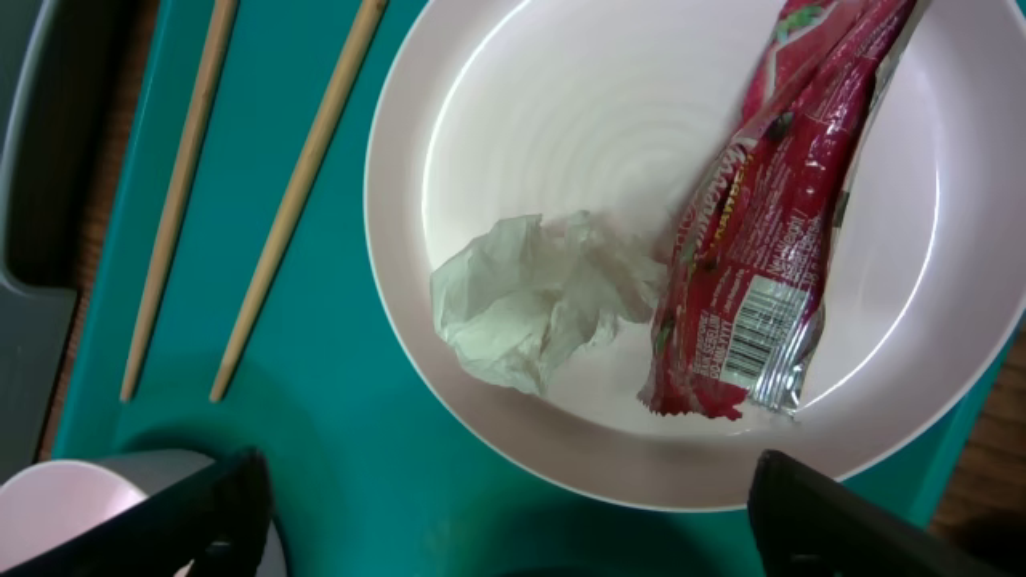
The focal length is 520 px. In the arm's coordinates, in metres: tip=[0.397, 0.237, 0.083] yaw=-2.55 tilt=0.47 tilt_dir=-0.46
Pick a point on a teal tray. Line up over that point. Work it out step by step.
Teal tray: at (404, 504)
Where the gripper would land: (568, 383)
Offset right in the image ~ -0.063 m
Offset up in the image ~ -0.051 m
Image right, in the arm's axes = (cos(yaw), sin(yaw)) = (cos(-2.55), sin(-2.55)) = (-0.830, -0.558)
Image up, in the arm's axes = (-sin(yaw), cos(yaw)) = (0.558, -0.830)
Move = offset right * image right + offset up * image up = -0.063 * (-0.830, -0.558) + (-0.051) * (0.558, -0.830) = (0.024, 0.077) m
New position = tip + move = (0.397, 0.237) + (0.024, 0.077) = (0.421, 0.314) m
Length of the move = sqrt(0.024**2 + 0.077**2) = 0.081 m
Already lined up (within 0.02 m)? 0.081 >= 0.02, so no
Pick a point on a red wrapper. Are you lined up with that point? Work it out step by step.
Red wrapper: at (739, 314)
Where the gripper would land: (568, 383)
Offset right in the image ~ 0.051 m
Offset up in the image ~ 0.025 m
Image right, in the arm's axes = (cos(yaw), sin(yaw)) = (cos(-2.55), sin(-2.55)) = (-0.830, -0.558)
Image up, in the arm's axes = (-sin(yaw), cos(yaw)) = (0.558, -0.830)
Move = offset right * image right + offset up * image up = 0.051 * (-0.830, -0.558) + 0.025 * (0.558, -0.830) = (-0.028, -0.049) m
New position = tip + move = (0.397, 0.237) + (-0.028, -0.049) = (0.369, 0.188) m
Length of the move = sqrt((-0.028)**2 + (-0.049)**2) = 0.056 m
Lined up (within 0.02 m)? 0.056 >= 0.02, so no
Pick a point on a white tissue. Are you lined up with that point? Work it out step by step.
White tissue: at (536, 289)
Where the gripper would land: (568, 383)
Offset right in the image ~ -0.005 m
Offset up in the image ~ 0.034 m
Image right, in the arm's axes = (cos(yaw), sin(yaw)) = (cos(-2.55), sin(-2.55)) = (-0.830, -0.558)
Image up, in the arm's axes = (-sin(yaw), cos(yaw)) = (0.558, -0.830)
Move = offset right * image right + offset up * image up = -0.005 * (-0.830, -0.558) + 0.034 * (0.558, -0.830) = (0.023, -0.025) m
New position = tip + move = (0.397, 0.237) + (0.023, -0.025) = (0.420, 0.212) m
Length of the move = sqrt(0.023**2 + (-0.025)**2) = 0.034 m
Lined up (within 0.02 m)? 0.034 >= 0.02, so no
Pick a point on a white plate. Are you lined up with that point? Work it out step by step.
White plate: at (557, 106)
Where the gripper would land: (568, 383)
Offset right in the image ~ -0.005 m
Offset up in the image ~ 0.093 m
Image right, in the arm's axes = (cos(yaw), sin(yaw)) = (cos(-2.55), sin(-2.55)) = (-0.830, -0.558)
Image up, in the arm's axes = (-sin(yaw), cos(yaw)) = (0.558, -0.830)
Move = offset right * image right + offset up * image up = -0.005 * (-0.830, -0.558) + 0.093 * (0.558, -0.830) = (0.056, -0.074) m
New position = tip + move = (0.397, 0.237) + (0.056, -0.074) = (0.453, 0.163) m
Length of the move = sqrt(0.056**2 + (-0.074)**2) = 0.093 m
Lined up (within 0.02 m)? 0.093 >= 0.02, so no
